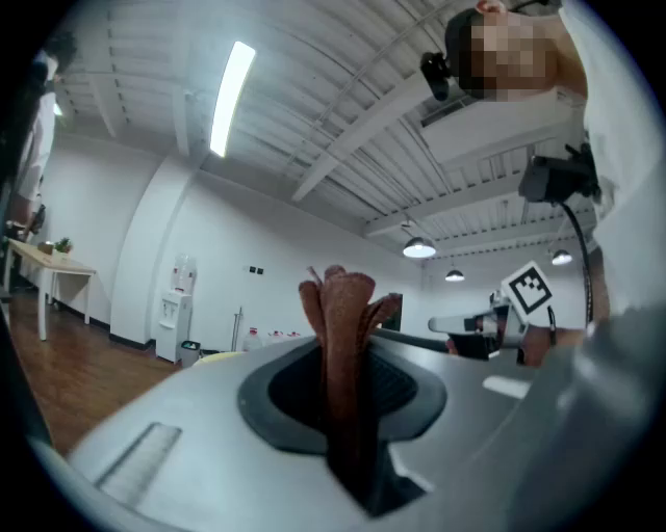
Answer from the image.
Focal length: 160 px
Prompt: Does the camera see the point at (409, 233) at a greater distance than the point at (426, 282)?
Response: no

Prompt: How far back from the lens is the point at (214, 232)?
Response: 1.77 m

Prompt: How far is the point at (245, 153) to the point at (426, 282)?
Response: 5.73 m

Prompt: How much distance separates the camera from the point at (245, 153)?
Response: 1.82 m

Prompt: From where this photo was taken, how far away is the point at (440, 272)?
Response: 4.35 m

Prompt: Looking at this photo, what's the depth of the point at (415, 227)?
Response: 3.16 m

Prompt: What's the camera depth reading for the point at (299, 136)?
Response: 1.57 m

